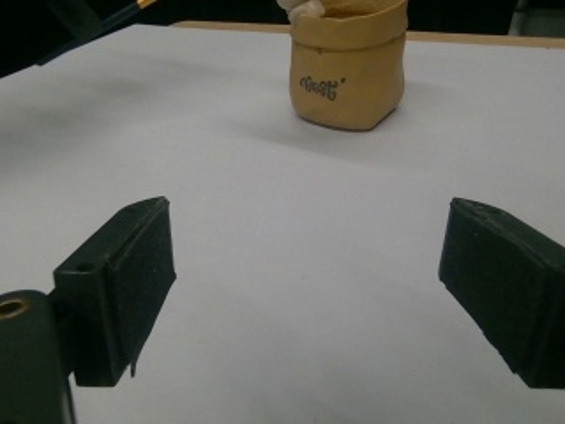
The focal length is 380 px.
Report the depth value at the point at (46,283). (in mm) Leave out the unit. 201
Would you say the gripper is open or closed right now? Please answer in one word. Open
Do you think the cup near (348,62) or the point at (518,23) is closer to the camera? cup near (348,62)
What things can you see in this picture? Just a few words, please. White table, tan pouch-like container, dark gripper jaws
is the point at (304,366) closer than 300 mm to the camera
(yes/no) yes
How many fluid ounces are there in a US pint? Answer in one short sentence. There are 16 US fluid ounces in a US pint.
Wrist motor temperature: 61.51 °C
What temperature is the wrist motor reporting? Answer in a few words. 61.51 °C
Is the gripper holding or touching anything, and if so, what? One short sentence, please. The gripper isn't holding anything between its jaws.
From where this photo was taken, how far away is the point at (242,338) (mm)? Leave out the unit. 162
